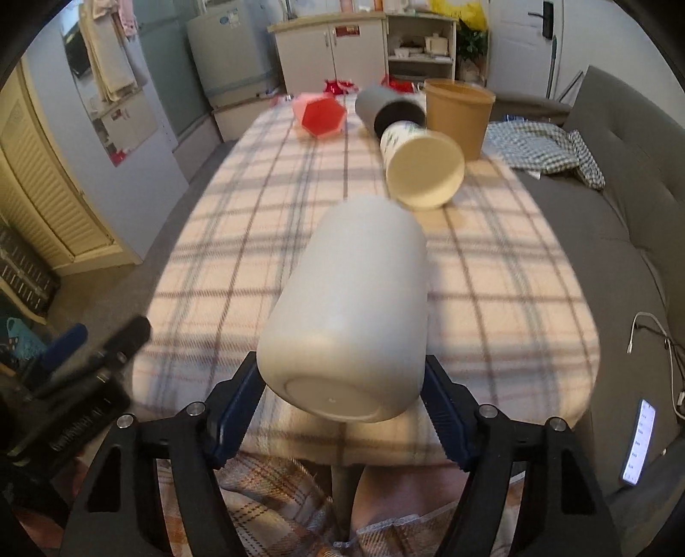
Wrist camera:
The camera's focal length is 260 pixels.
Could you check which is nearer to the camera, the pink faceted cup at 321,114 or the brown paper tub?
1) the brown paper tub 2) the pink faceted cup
1)
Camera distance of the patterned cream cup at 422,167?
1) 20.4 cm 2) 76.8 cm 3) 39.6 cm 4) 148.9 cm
1)
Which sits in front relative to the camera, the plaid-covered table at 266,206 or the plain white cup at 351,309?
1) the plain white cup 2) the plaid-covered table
1)
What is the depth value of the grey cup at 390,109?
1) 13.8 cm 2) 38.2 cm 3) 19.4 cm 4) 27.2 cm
4)
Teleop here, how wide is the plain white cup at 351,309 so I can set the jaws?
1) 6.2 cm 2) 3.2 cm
1)
